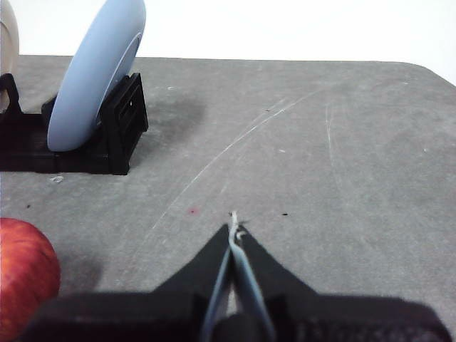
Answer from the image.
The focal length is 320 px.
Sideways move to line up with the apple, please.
11.6 cm left.
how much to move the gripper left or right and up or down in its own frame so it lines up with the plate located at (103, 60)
11.6 cm left; 6.0 cm up.
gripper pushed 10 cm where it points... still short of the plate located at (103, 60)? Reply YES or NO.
YES.
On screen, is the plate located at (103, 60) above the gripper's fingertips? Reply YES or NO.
YES.
